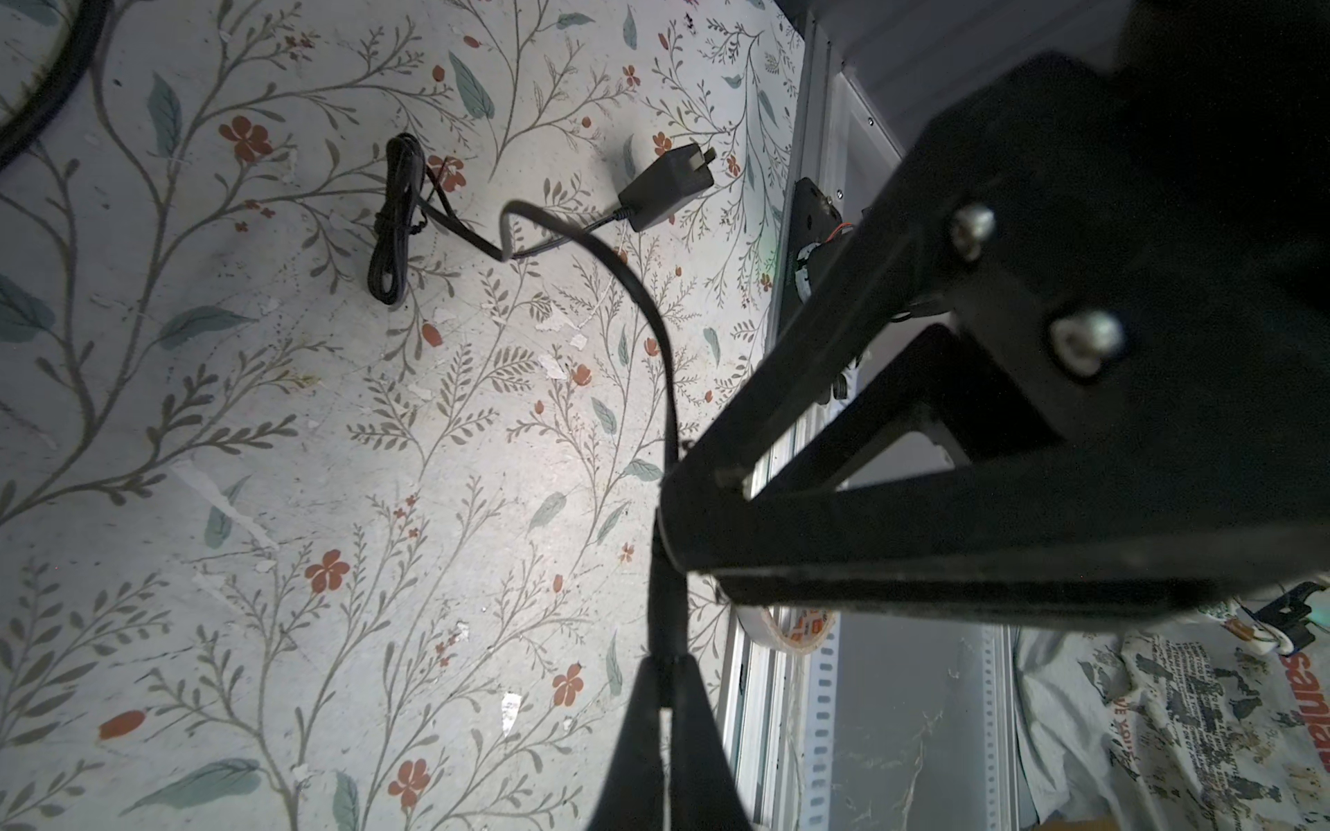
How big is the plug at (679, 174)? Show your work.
Actual size ≈ 6.2 cm
Edge pixels: (628, 211), (715, 150)
Size in pixels = √((715 − 628)² + (211 − 150)²) = 106 px
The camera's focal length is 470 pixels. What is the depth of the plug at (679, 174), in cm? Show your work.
Depth = focal length × actual size / size in pixels = 470 × 6.2 / 106 = 27.5 cm
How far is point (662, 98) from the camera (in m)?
0.341
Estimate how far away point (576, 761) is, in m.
0.237
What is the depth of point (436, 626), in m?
0.205
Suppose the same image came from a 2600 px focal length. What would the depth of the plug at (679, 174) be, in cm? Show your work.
Depth = focal length × actual size / size in pixels = 2600 × 6.2 / 106 = 152.1 cm
